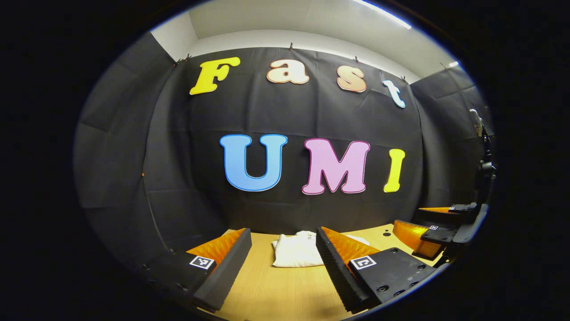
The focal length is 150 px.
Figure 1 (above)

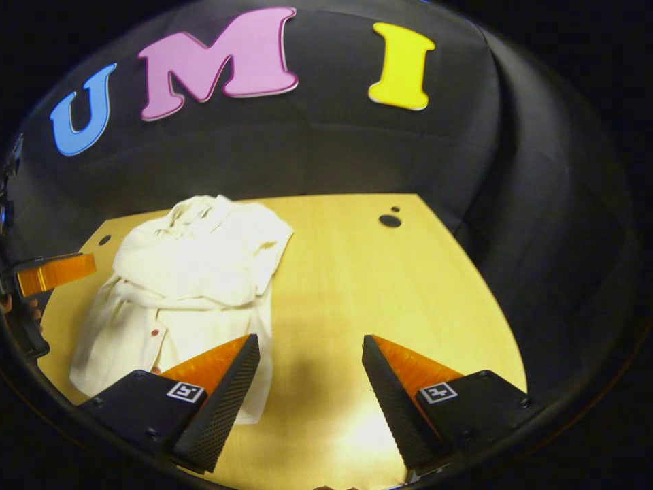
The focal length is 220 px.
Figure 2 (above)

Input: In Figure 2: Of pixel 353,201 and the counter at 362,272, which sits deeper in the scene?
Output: pixel 353,201
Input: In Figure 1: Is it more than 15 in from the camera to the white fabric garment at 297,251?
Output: Yes.
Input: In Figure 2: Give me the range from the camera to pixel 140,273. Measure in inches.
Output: 11.1
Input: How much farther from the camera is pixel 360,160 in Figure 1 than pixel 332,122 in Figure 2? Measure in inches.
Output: 9.6
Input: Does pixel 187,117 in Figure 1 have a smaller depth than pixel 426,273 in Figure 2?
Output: No.
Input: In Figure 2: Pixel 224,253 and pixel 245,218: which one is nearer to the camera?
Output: pixel 224,253
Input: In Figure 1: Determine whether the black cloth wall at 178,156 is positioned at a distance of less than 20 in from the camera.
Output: No.
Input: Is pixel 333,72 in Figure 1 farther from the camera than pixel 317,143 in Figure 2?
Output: Yes.
